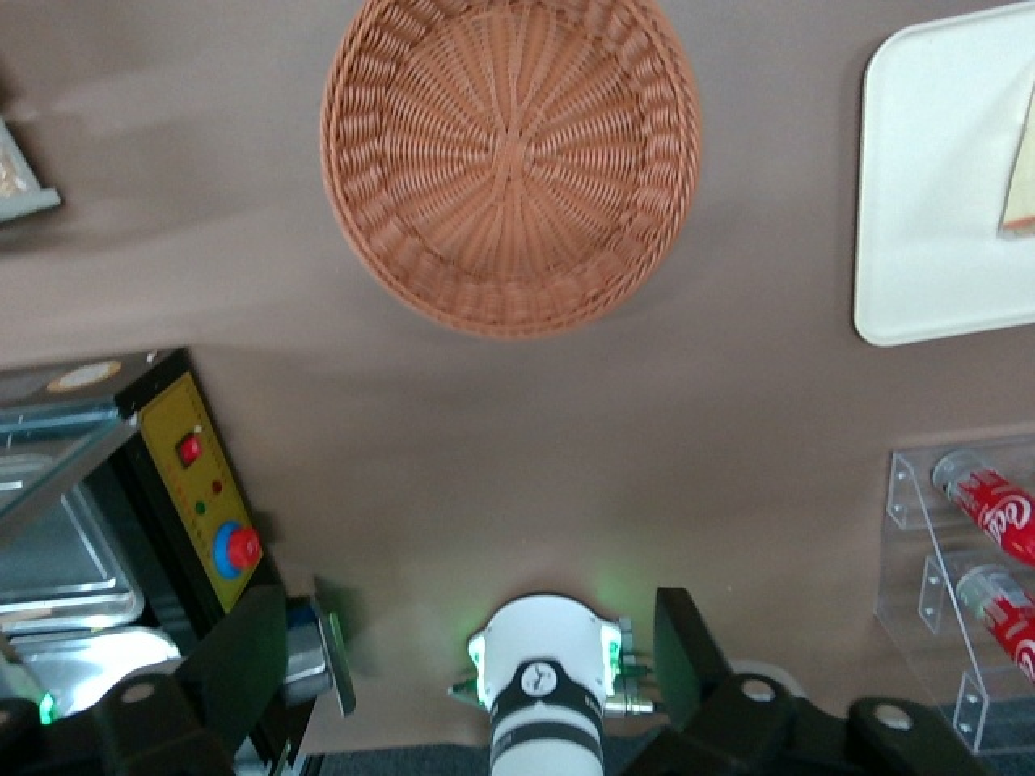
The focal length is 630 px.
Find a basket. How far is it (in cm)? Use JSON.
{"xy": [511, 141], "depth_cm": 51.6}
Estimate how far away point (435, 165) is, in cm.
52.8
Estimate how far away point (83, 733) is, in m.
0.10
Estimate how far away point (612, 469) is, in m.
0.67
